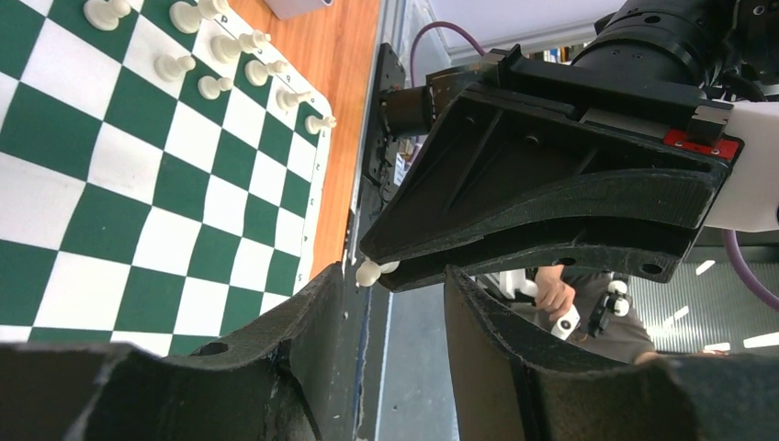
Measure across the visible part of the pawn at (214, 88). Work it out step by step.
Actual size ≈ 2.3 cm
Edge pixels: (198, 88), (231, 88)
Apparent size = 231 − 198 = 33 px
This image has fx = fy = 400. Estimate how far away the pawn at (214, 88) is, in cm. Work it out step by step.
Depth = focal length × actual size / apparent size = 400 × 2.3 / 33 = 27.9 cm
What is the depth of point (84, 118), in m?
0.209
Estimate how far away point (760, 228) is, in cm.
14.2
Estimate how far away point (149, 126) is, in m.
0.241
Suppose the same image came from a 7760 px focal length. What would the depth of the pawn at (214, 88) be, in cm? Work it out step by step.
Depth = focal length × actual size / apparent size = 7760 × 2.3 / 33 = 540.8 cm
